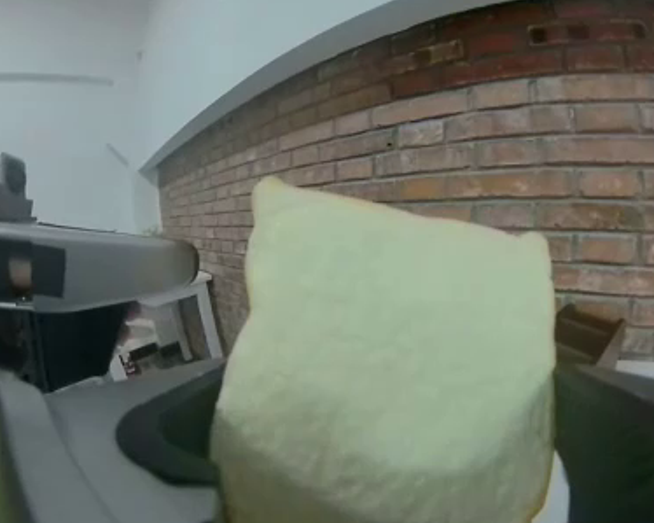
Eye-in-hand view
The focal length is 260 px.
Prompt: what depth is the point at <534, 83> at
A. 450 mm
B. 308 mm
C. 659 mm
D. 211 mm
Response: B

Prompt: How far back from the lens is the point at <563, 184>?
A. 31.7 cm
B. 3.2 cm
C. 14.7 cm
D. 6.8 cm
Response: A

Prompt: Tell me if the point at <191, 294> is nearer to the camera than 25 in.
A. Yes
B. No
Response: B

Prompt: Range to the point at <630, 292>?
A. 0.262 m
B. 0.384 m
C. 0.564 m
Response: A

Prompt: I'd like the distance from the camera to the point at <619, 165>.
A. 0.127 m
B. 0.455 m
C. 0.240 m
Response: C

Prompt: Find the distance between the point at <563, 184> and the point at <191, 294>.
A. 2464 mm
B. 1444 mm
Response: B

